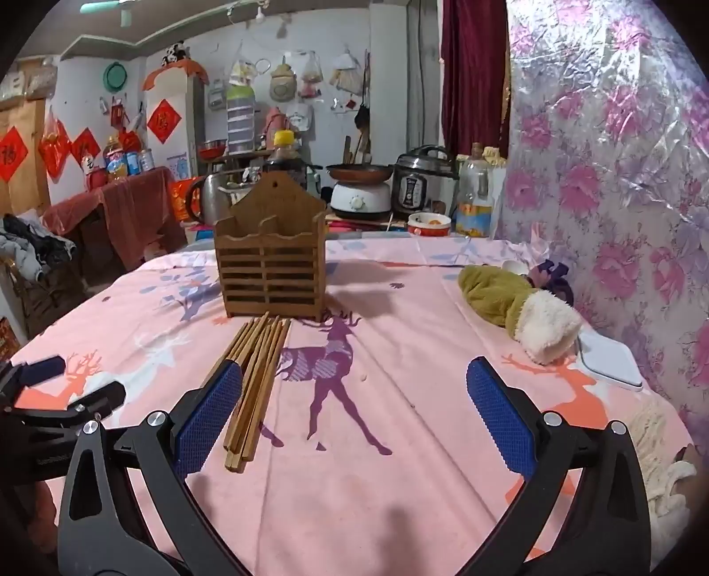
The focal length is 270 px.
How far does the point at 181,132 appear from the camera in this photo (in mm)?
1798

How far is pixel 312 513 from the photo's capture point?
13.1cm

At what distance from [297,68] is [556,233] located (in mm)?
2488

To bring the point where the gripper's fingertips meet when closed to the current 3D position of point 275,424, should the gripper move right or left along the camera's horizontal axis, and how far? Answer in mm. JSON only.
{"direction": "left", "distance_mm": 69}

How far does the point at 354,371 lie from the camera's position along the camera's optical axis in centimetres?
26.7

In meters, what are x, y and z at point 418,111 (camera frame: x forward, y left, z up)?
(1.939, -0.533, 1.451)

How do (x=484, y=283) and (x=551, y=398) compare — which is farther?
(x=484, y=283)

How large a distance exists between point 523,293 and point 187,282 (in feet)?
1.890

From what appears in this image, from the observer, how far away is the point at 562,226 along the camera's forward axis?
45.6cm

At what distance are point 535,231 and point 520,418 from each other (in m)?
0.664

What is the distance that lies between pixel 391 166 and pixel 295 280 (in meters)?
0.817

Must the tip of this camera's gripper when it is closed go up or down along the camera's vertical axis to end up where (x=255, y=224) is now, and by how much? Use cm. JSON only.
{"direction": "up", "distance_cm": 12.3}

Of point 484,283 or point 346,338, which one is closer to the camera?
point 346,338

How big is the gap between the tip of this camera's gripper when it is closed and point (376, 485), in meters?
0.108

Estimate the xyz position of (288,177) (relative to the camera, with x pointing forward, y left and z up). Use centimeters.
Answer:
(35.6, 9.4, 14.8)

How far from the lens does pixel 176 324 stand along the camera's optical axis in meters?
0.333

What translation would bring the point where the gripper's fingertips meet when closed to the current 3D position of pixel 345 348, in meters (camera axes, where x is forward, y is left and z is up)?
(0.174, 0.012, -0.037)

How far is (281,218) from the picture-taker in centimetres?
37.4

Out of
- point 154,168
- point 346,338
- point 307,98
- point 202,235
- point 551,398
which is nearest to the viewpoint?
point 551,398

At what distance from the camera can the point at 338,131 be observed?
219.6 cm

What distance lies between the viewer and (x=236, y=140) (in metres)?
1.881

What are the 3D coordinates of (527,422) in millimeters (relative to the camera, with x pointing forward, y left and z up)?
(61, -51, -41)

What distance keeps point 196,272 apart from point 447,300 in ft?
1.667

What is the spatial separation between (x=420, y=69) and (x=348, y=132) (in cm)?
88.6

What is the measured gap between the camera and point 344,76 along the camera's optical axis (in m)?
1.908

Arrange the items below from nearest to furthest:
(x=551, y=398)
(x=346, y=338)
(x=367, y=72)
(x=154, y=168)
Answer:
(x=551, y=398) → (x=346, y=338) → (x=154, y=168) → (x=367, y=72)

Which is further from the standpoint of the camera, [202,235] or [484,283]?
[202,235]
